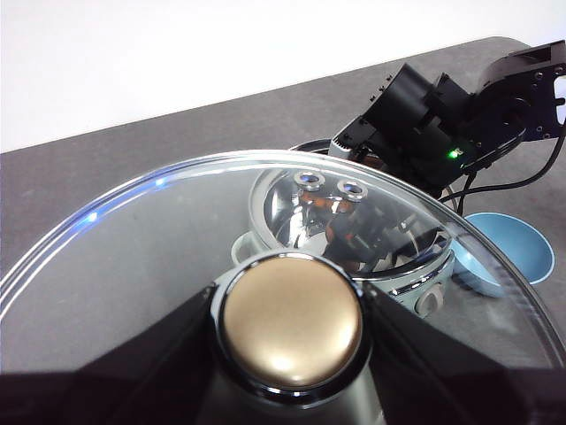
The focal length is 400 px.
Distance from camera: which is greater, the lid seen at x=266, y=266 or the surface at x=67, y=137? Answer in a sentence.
Comparing the lid seen at x=266, y=266 with the surface at x=67, y=137, the object at greater depth is the surface at x=67, y=137.

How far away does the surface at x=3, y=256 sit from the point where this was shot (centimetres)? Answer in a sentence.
The depth of the surface at x=3, y=256 is 59.9 cm.

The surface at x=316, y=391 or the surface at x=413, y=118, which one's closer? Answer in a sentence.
Looking at the surface at x=413, y=118 and the surface at x=316, y=391, the camera sits closer to the surface at x=316, y=391.

